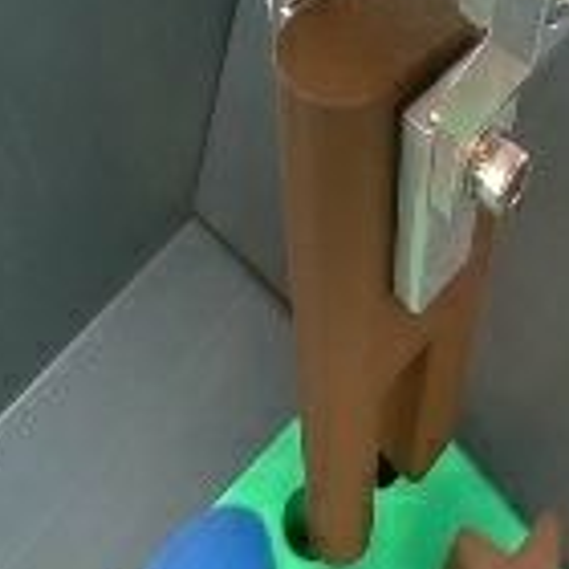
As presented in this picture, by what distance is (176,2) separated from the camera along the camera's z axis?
355mm

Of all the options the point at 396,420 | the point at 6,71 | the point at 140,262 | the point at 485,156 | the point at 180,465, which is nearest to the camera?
the point at 485,156

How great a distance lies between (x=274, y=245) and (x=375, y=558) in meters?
0.161

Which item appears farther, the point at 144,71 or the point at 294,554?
the point at 144,71

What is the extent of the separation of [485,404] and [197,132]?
0.675 feet

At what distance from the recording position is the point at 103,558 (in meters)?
0.307

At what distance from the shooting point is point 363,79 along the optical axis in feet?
0.370

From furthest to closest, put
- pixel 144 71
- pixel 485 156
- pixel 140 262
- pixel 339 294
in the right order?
1. pixel 140 262
2. pixel 144 71
3. pixel 339 294
4. pixel 485 156

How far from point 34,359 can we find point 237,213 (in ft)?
0.415

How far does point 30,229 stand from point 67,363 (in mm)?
60

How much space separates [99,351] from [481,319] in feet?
0.679

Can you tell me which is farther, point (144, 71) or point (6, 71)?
point (144, 71)

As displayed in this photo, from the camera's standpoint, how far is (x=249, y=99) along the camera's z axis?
1.225ft

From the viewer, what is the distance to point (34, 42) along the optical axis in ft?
1.014

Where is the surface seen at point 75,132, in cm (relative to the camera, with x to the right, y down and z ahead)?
(-10.4, -5.7, 33.6)

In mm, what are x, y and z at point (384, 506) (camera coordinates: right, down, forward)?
(42, 70, 260)

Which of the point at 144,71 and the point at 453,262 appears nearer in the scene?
the point at 453,262

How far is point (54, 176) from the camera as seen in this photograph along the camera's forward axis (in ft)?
1.097

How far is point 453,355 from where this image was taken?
191 millimetres

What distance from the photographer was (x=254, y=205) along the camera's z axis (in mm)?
376

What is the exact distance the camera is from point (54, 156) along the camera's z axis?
33.1 centimetres

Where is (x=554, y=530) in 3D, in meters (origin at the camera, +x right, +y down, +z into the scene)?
(0.090, 0.062, 0.200)

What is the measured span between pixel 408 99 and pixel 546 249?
0.198 metres
